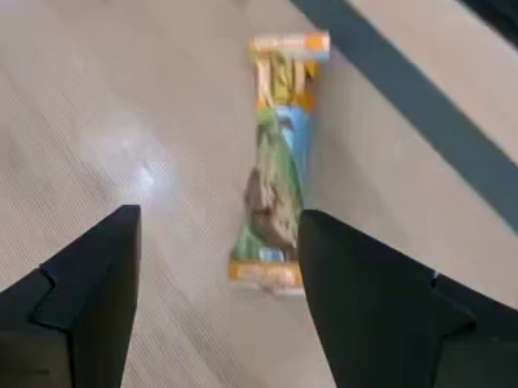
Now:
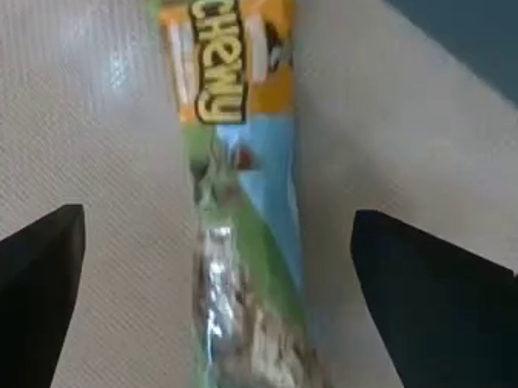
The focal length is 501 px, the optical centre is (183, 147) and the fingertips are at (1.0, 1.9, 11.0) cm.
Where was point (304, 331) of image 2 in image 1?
[302, 213]
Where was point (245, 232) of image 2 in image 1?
[280, 158]
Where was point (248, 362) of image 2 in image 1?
[272, 222]
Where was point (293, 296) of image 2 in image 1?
[299, 191]
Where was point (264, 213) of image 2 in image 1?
[292, 150]
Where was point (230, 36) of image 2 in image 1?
[288, 73]
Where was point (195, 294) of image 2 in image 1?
[246, 189]
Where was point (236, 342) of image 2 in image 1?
[267, 210]
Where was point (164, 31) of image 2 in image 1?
[255, 66]
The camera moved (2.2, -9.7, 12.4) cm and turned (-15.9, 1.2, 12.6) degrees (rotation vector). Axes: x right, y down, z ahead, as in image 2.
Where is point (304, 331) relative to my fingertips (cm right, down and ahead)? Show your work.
In image 1: (302, 213)
Lens distortion: small
Without the rotation = (302, 213) rotated by (15.9, -1.2, -12.6) degrees = (288, 47)
Disparity in y = 47 - 331 = -284 px
Pixels from centre = 47 - 147 = -100 px
Depth = (focal length * move down - pixels from centre * move ahead) / disparity = (501 * (-9.7) - (-100) * 12.4) / (-284) = (-4859.7 - (-1240)) / (-284) = -3619.7 / (-284) = 12.7 cm
Right of the camera = (x - centre x) * depth / focal length = (304 - 183) * 12.7 / 501 = 3.1 cm
Down from the camera = (y - centre y) * depth / focal length = (331 - 147) * 12.7 / 501 = 4.7 cm
From the fingertips = (right, down, depth) - fingertips = (3.1, 4.7, 12.7) - (1.0, 1.9, 11.0) = (2.1, 2.8, 1.7) cm
If I closed now, would that point be between the fingertips? no
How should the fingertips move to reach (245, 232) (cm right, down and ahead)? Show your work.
In image 1: (280, 158)
Lens distortion: small
Without the rotation = (280, 158) rotated by (15.9, -1.2, -12.6) degrees = (257, -4)
Disparity in y = -4 - 232 = -236 px
Pixels from centre = -4 - 147 = -151 px
Depth = (focal length * move down - pixels from centre * move ahead) / disparity = (501 * (-9.7) - (-151) * 12.4) / (-236) = (-4859.7 - (-1872.4)) / (-236) = -2987.3 / (-236) = 12.7 cm
Right of the camera = (x - centre x) * depth / focal length = (245 - 183) * 12.7 / 501 = 1.6 cm
Down from the camera = (y - centre y) * depth / focal length = (232 - 147) * 12.7 / 501 = 2.2 cm
From the fingertips = (right, down, depth) - fingertips = (1.6, 2.2, 12.7) - (1.0, 1.9, 11.0) = (0.6, 0.3, 1.7) cm
If I closed now, would that point be between the fingertips? no
